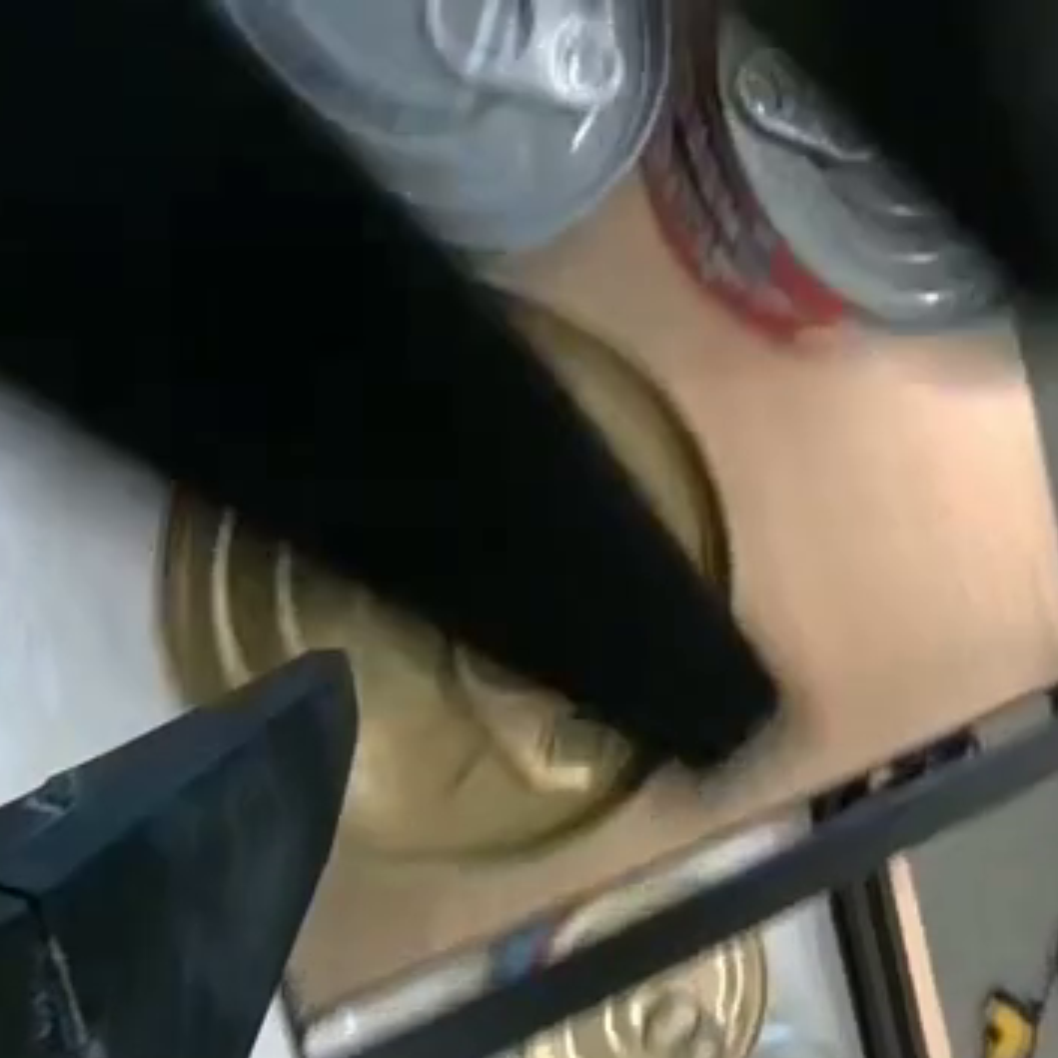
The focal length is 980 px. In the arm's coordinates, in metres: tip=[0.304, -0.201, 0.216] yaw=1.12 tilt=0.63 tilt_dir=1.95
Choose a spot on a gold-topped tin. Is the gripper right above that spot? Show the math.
Gold-topped tin: at (487, 768)
Spot straight below the gripper: (518, 677)
Error right in the picture ~ -0.005 m
Error up in the picture ~ -0.016 m
Picture right, in the arm's axes = (cos(yaw), sin(yaw)) = (cos(1.12), sin(1.12)) = (0.436, 0.900)
Picture up, in the arm's axes = (-sin(yaw), cos(yaw)) = (-0.900, 0.436)
Move = error right * picture right + error up * picture up = -0.005 * (0.436, 0.900) + (-0.016) * (-0.900, 0.436) = (0.012, -0.011) m
Goal = tip + move = (0.304, -0.201) + (0.012, -0.011) = (0.316, -0.212) m
Length of the move = sqrt(0.012**2 + (-0.011)**2) = 0.016 m
Lined up (within 0.02 m)? 0.016 < 0.02, so yes
